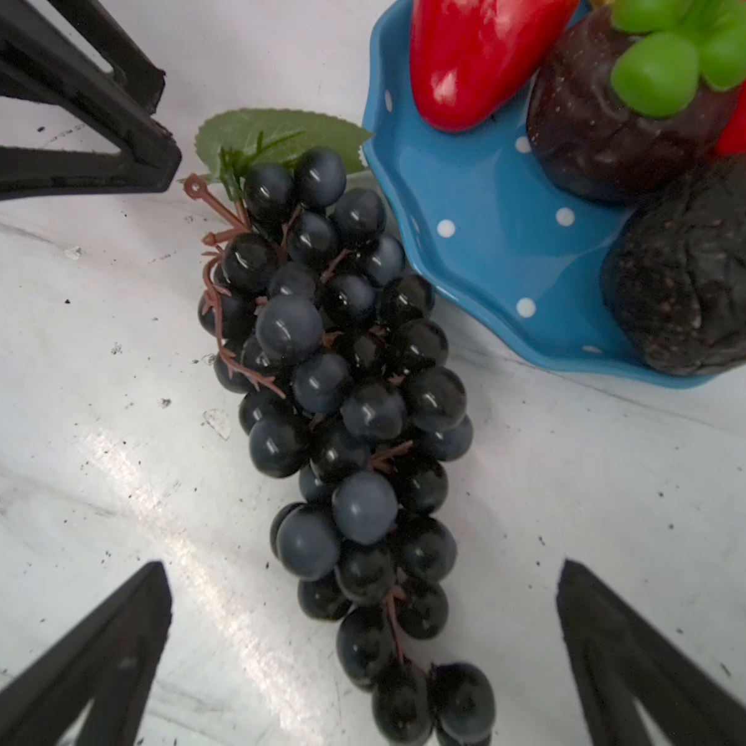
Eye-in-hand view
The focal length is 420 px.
1. How far apart are the jaw tips and the round dark brown-purple fruit at column 730, row 265?
approx. 123 mm
2. What left-right shift would put the TCP in line with the blue fruit bowl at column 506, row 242?
57 mm to the right
3. How far forward, along the gripper's axis, is the blue fruit bowl from the tips of the jaws?
approx. 108 mm
4. Give the vertical distance between the gripper's pointing direction and the blue fruit bowl in the hand-mounted camera view.
52 mm up
